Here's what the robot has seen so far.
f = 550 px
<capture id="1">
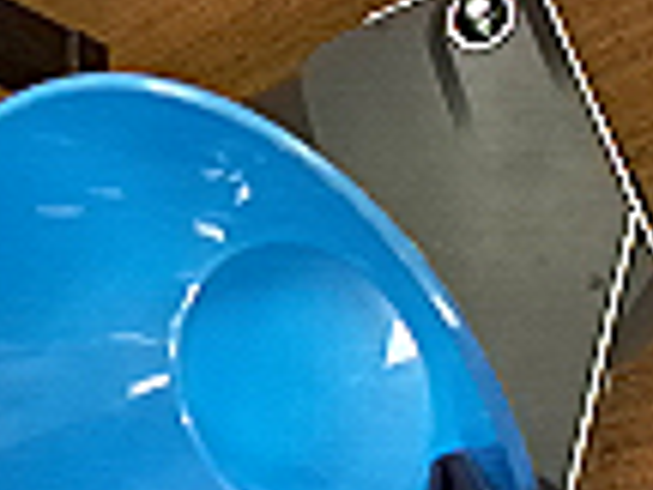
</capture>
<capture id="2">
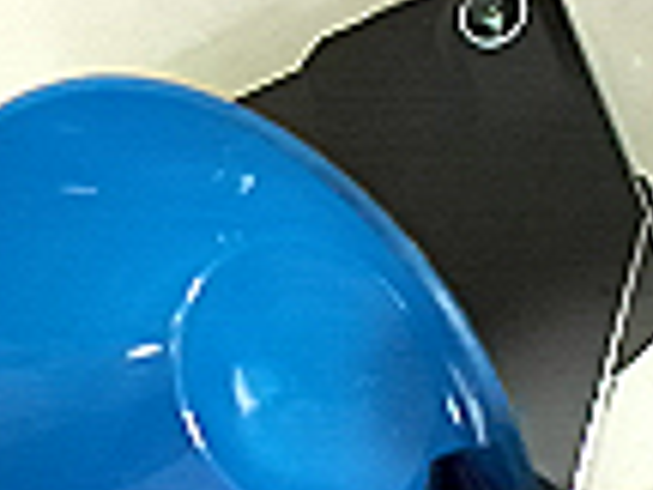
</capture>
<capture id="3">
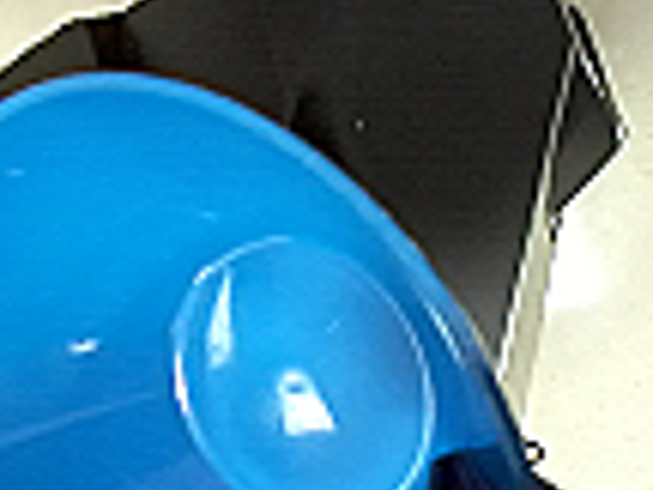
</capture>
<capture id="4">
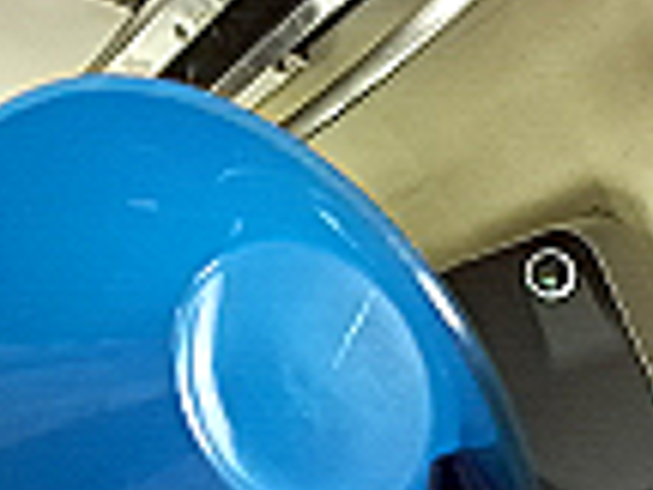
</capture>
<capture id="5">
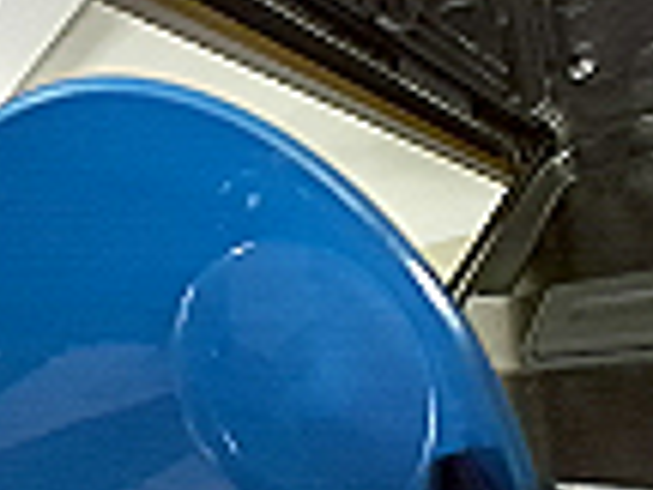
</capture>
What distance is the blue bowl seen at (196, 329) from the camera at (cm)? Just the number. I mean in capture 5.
19.5
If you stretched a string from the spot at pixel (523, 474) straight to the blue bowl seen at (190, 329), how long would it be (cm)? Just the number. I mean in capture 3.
13.9
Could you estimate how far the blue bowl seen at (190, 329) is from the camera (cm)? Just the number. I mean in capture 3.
19.7
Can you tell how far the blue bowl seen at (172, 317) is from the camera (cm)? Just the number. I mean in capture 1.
19.7
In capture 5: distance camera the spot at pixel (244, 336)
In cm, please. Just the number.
18.3
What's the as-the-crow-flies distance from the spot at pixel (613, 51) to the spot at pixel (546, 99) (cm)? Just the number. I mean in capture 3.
32.2
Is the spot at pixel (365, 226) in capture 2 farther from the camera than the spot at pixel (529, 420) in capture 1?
no
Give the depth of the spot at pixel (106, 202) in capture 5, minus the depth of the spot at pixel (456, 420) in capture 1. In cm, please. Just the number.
2.7
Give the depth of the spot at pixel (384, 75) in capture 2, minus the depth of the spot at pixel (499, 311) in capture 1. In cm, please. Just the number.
6.6
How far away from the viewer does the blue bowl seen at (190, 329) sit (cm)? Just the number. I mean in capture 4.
21.5
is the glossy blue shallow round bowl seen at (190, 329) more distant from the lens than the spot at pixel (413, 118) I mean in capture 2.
no
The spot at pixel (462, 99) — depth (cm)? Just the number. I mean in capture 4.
98.1
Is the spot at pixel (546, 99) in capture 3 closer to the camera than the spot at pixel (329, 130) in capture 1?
yes
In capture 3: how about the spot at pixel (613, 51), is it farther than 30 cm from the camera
yes
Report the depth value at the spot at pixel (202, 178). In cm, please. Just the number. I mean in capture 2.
16.6
